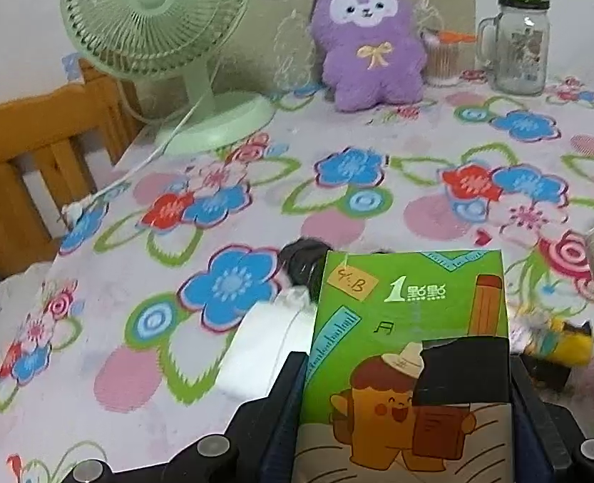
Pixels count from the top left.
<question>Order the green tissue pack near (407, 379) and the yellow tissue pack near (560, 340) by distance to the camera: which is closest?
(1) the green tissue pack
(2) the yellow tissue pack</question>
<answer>(1) the green tissue pack</answer>
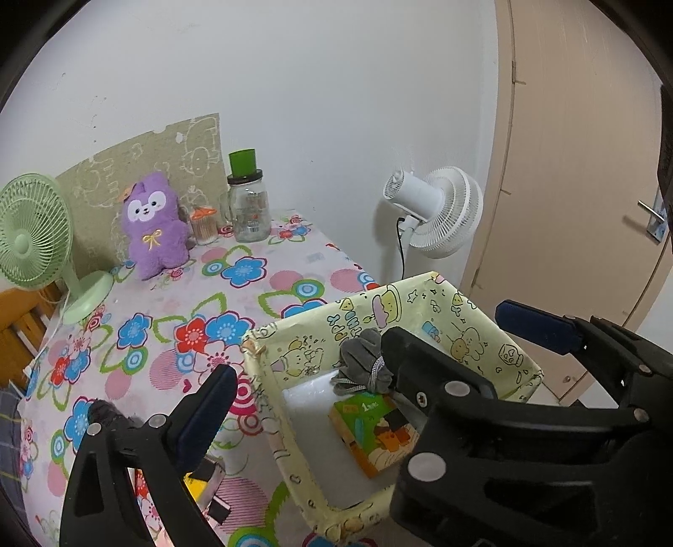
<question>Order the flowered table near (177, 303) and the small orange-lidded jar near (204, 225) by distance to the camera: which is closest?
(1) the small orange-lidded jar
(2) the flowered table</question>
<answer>(2) the flowered table</answer>
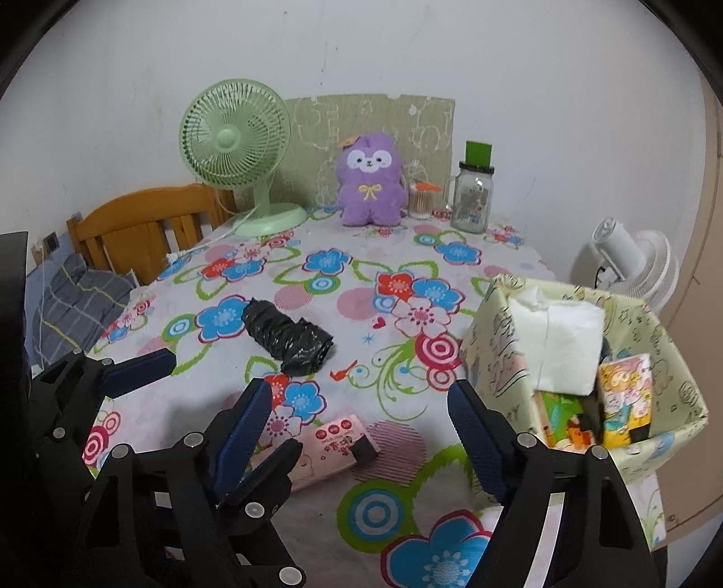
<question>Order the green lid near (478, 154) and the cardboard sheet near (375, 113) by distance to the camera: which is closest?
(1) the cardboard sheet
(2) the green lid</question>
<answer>(2) the green lid</answer>
